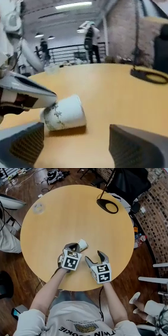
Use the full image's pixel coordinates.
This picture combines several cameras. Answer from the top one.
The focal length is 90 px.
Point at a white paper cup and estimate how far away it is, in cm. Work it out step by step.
Location: (64, 112)
Opposite edges: (58, 100), (66, 128)
Span in pixels = sqrt((66 - 58)^2 + (128 - 100)^2) = 29 px
Real span ≈ 6.0 cm
Depth = focal length * real span / span in pixels = 90 * 6.0 / 29 = 18.6 cm
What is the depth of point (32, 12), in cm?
363.9
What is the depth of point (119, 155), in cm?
6.6
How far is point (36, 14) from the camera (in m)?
3.753
